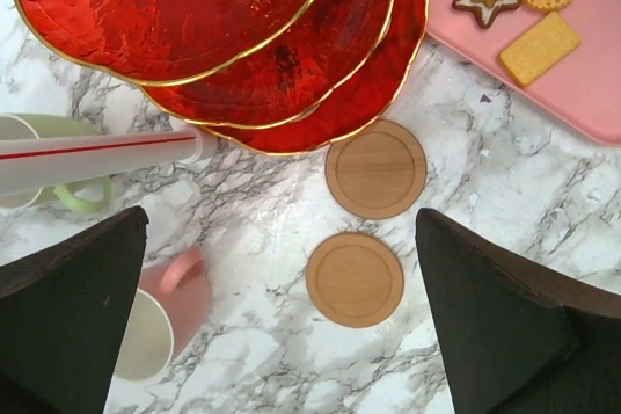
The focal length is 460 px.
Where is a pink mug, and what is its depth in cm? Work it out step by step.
Position in the image: (172, 304)
Edge pixels: (149, 378), (188, 249)
Size in the image = √((188 - 149)² + (378 - 249)²) = 135 px
True size ≈ 10.9 cm
Depth = focal length × true size / size in the image = 460 × 10.9 / 135 = 37.1 cm
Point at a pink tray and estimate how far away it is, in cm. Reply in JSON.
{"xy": [606, 89], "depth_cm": 36.6}
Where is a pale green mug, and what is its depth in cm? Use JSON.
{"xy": [9, 125], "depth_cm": 38.4}
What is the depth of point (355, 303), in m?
0.422
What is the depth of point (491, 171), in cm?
39.2
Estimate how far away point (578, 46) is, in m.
0.367
